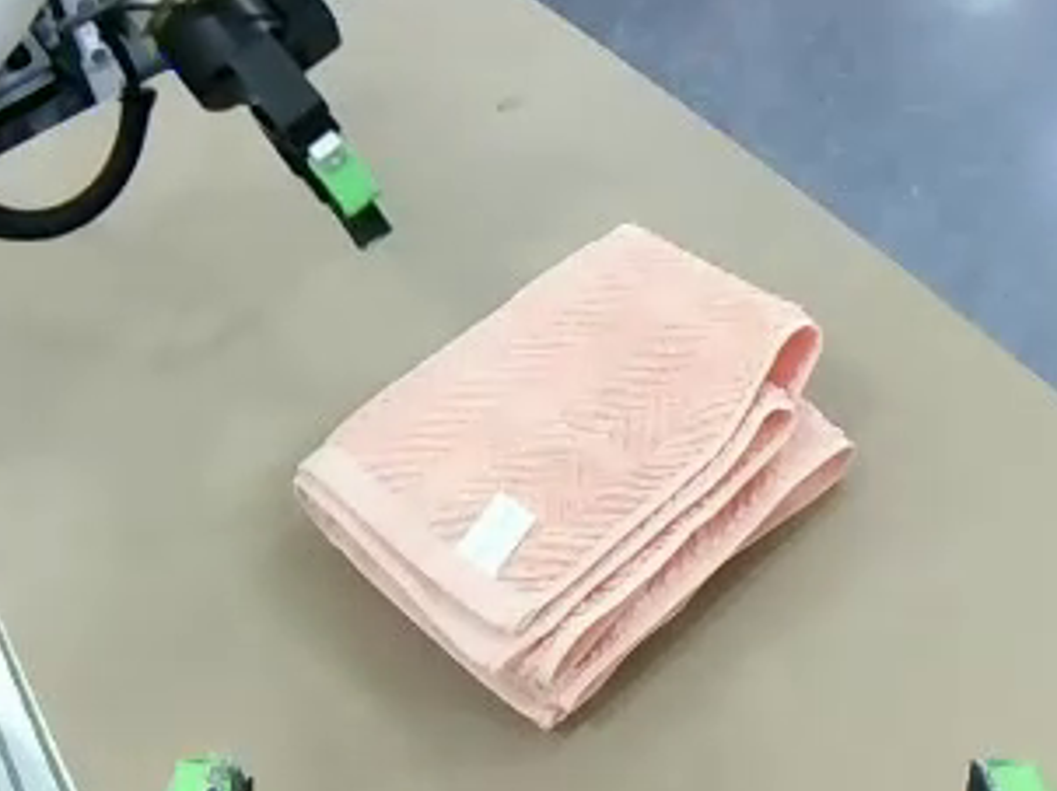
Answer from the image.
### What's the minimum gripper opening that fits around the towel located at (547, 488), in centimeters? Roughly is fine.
26 cm

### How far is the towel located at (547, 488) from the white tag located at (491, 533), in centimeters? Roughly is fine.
4 cm

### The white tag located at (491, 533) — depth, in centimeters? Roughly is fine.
62 cm

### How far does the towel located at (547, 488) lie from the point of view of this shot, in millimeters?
636 mm

